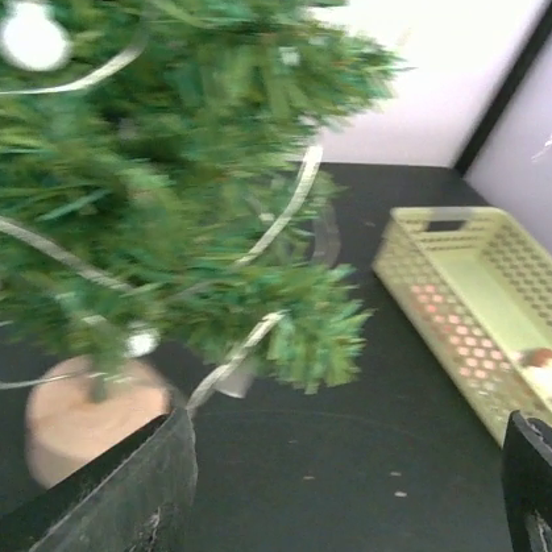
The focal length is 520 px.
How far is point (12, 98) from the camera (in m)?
0.152
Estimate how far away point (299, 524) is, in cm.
37.3
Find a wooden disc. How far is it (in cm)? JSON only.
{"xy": [71, 430], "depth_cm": 31.5}
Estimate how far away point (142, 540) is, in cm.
7.8
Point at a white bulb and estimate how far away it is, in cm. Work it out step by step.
Location: (33, 44)
Endpoints: (32, 1), (32, 70)
Size in pixels = 70 - 1 = 69 px
True size ≈ 1.8 cm
Distance from the camera = focal length × true size / size in pixels = 520 × 1.8 / 69 = 13.6 cm
